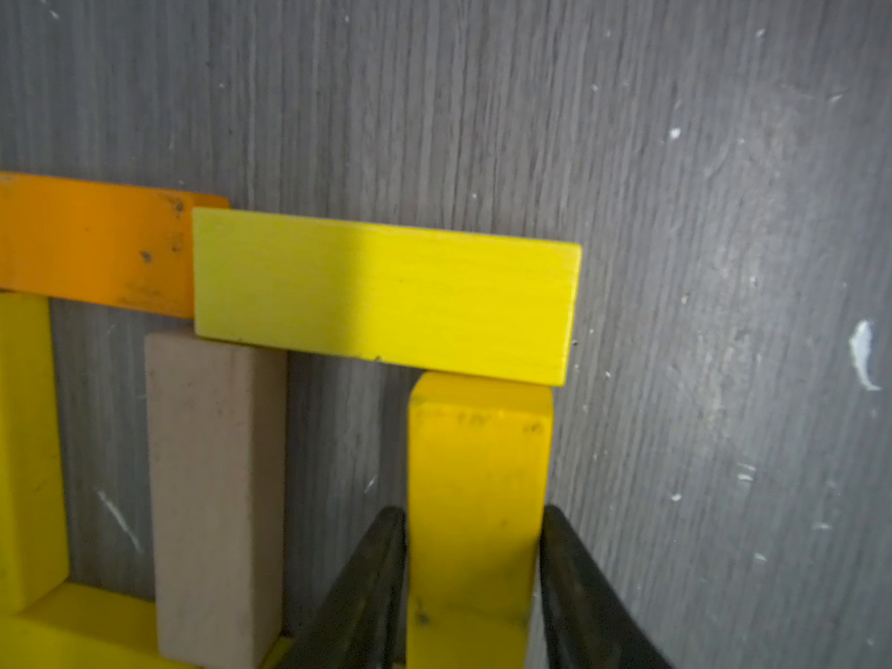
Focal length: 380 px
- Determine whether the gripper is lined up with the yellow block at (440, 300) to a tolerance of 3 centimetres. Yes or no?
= No
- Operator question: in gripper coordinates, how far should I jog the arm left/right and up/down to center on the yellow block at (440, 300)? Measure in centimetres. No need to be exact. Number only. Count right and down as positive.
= -1, -5
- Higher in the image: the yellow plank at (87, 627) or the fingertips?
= The fingertips
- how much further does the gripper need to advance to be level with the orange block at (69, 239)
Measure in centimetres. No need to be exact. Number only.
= 3
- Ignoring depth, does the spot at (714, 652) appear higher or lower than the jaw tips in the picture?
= Lower
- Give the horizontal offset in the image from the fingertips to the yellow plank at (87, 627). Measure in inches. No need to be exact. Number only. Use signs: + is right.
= -4
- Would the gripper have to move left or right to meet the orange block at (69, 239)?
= left
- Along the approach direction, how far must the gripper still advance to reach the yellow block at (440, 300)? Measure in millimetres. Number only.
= 13
